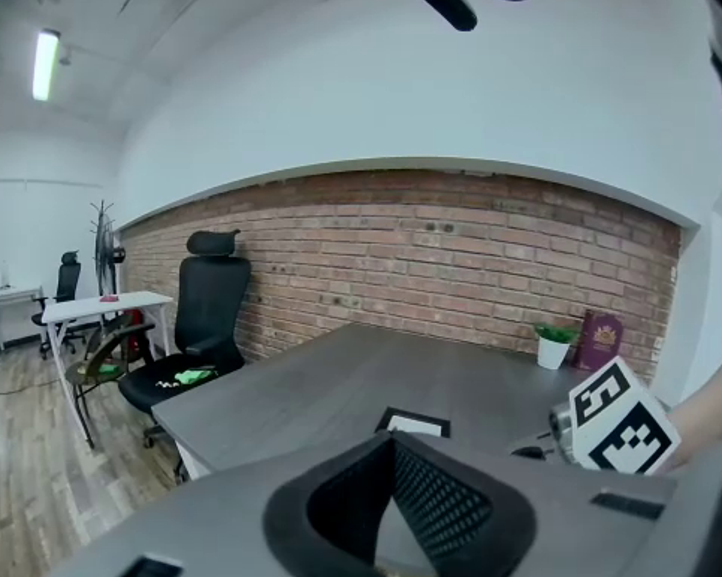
How far into the scene is pixel (462,171), counting from the camera? Reply in plain English.
Estimated at 80.8 cm.

How far into the scene is pixel (447,381), counting from the camera? Reply in plain English.
Estimated at 50.4 cm.

How far into the scene is pixel (402,366), counting from the camera? Reply in plain English.
Estimated at 58.9 cm.

How far into the scene is pixel (193,211), counting from the camera? Reply in plain English.
Estimated at 158.8 cm.

How far into the scene is pixel (550,453), counting from the camera? Reply in plain English.
Estimated at 13.2 cm.

How far into the scene is pixel (420,233), counting from the camera? Reply in plain English.
Estimated at 89.8 cm.

